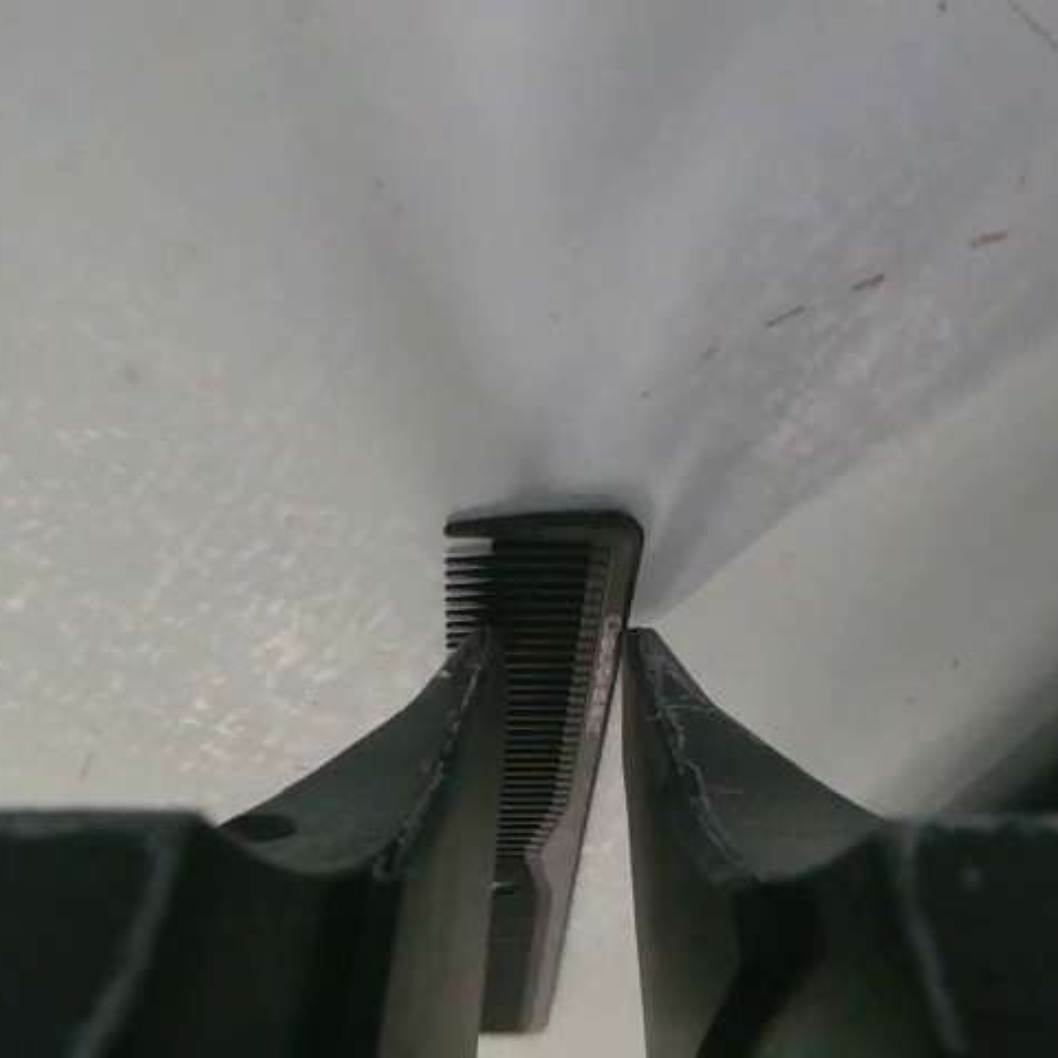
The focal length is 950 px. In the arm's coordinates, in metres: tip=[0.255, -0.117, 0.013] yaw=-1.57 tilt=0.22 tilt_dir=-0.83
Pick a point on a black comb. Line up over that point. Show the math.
Black comb: at (536, 567)
Spot straight below the gripper: (559, 635)
Error right in the image ≈ -0.003 m
Error up in the image ≈ 0.015 m
Image right, in the arm's axes = (cos(yaw), sin(yaw)) = (cos(-1.57), sin(-1.57)) = (0.001, -1.000)
Image up, in the arm's axes = (-sin(yaw), cos(yaw)) = (1.000, 0.001)
Move = error right × image right + error up × image up = -0.003 × (0.001, -1.000) + 0.015 × (1.000, 0.001) = (0.015, 0.003) m
Target = tip + move = (0.255, -0.117) + (0.015, 0.003) = (0.270, -0.114) m
Distance to move = √(0.015² + 0.003²) = 0.015 m
Lined up to begin with (within 0.02 m)? 0.015 < 0.02, so yes
